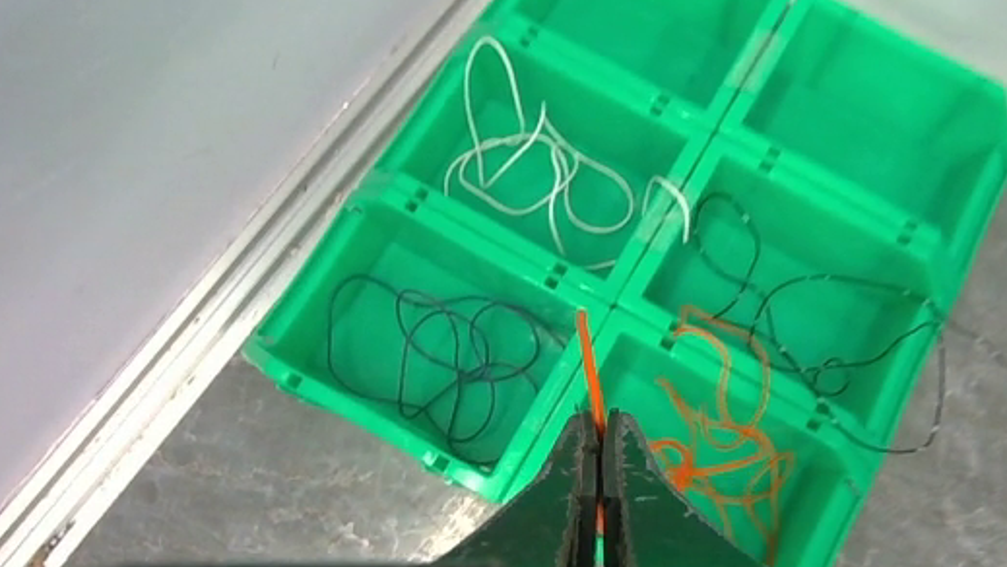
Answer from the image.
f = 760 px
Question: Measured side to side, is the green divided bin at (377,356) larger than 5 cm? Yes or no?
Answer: yes

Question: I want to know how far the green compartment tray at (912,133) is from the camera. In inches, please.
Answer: 20.5 in

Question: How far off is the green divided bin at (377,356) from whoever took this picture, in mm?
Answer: 473 mm

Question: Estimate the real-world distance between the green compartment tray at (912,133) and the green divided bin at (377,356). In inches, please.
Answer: 15.2 in

